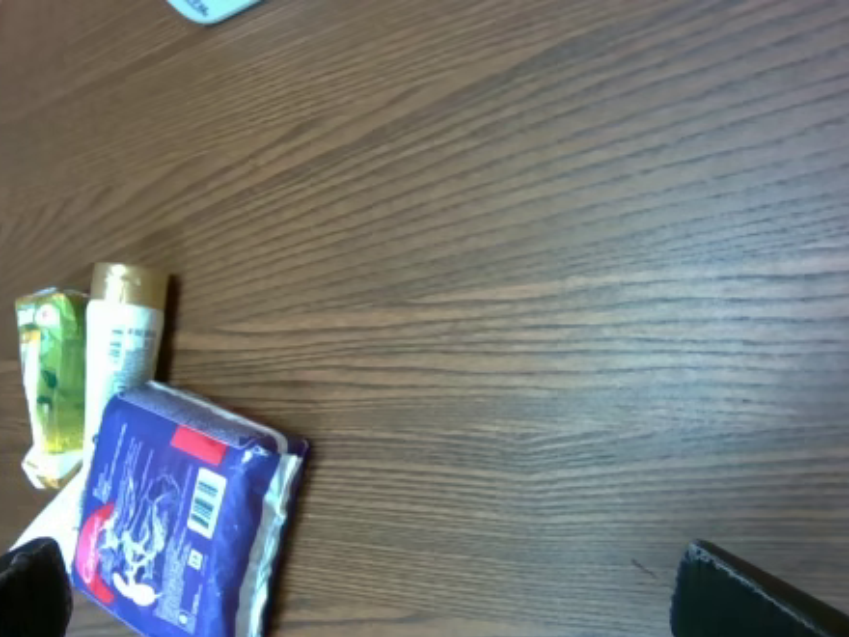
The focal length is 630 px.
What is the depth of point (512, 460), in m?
0.305
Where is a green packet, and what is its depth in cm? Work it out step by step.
Pixel: (53, 307)
Edges: (52, 288), (52, 487)
Span in pixels = 487 - 288 = 199 px
Actual span: about 13.4 cm
Distance = focal length * actual span / span in pixels = 630 * 13.4 / 199 = 42.4 cm
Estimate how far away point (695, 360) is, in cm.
26.9
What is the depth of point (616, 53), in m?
0.295
